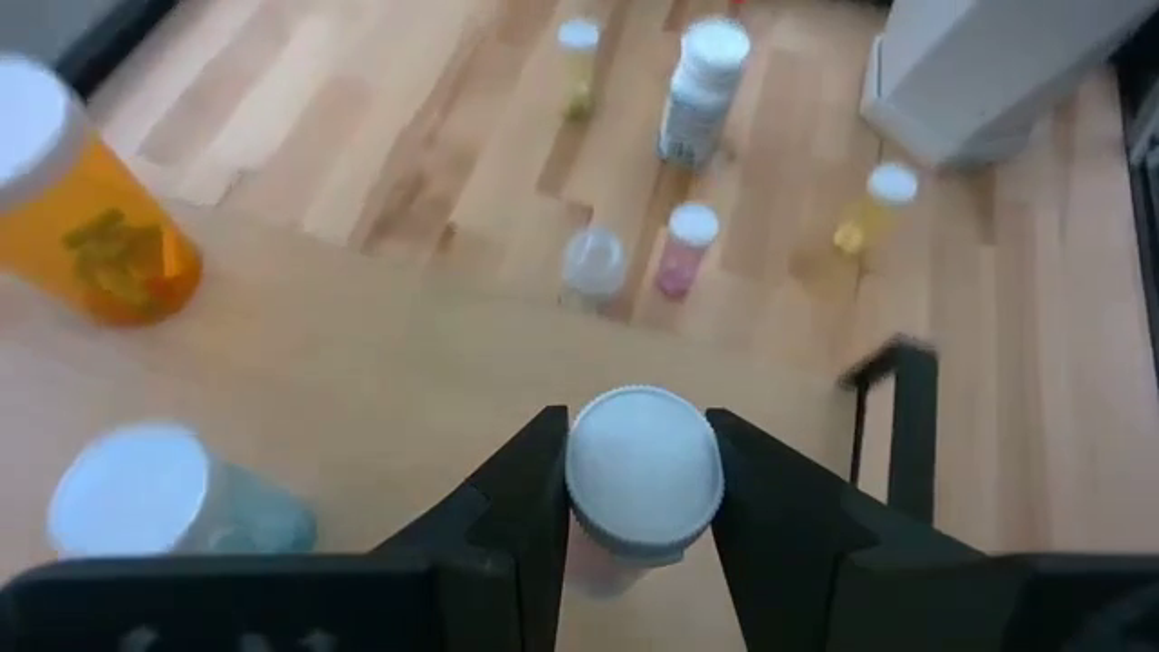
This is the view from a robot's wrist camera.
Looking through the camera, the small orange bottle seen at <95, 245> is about 6 in away.
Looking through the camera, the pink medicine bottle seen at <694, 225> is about 12 in away.
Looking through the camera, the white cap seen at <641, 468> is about 3 in away.
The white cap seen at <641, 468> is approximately 1 in in width.
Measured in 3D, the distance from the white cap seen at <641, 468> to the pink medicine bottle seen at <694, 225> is 9 in.
